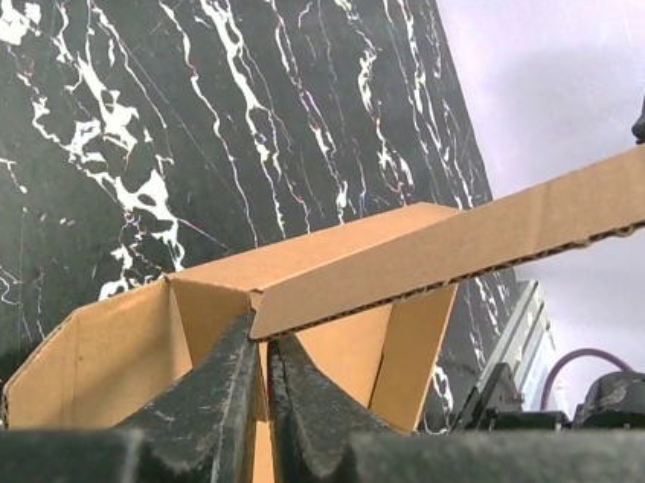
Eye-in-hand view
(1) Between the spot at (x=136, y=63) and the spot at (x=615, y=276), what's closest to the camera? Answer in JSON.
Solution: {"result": "spot at (x=136, y=63)"}
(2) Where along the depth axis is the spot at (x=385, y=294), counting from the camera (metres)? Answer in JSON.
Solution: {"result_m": 0.126}
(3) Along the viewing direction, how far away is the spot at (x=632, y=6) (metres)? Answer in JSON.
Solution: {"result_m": 0.623}
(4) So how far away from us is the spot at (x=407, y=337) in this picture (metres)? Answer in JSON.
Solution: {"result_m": 0.340}
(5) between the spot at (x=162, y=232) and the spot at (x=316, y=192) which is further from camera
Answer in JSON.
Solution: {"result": "spot at (x=316, y=192)"}
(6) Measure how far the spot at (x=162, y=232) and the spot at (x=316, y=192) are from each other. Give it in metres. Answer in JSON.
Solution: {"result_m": 0.132}
